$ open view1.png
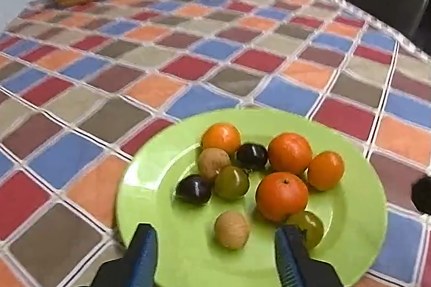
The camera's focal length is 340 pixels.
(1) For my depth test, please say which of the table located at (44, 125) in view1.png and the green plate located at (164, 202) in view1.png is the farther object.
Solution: The table.
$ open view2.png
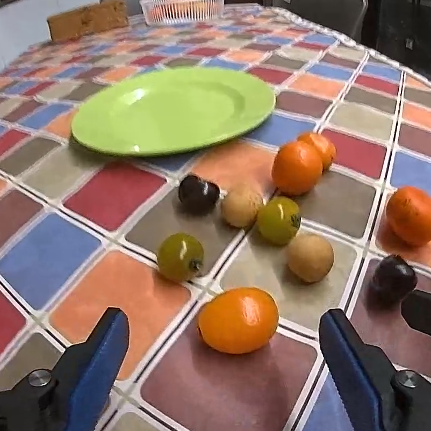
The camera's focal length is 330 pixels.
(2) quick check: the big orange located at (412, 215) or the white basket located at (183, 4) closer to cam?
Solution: The big orange.
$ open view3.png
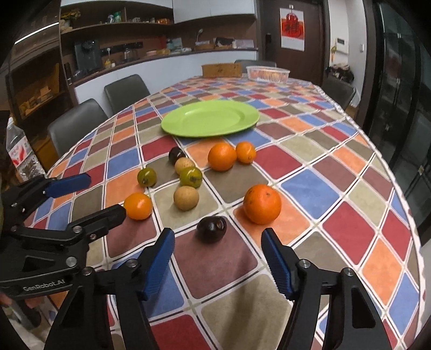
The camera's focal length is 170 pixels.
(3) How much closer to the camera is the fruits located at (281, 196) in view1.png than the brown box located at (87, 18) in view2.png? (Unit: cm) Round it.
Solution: 55 cm.
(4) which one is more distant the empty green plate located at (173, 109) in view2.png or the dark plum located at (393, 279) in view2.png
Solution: The empty green plate.
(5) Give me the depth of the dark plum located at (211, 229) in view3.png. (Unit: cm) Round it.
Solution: 14 cm.
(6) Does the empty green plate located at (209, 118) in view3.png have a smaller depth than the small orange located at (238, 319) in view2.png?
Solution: Nope.
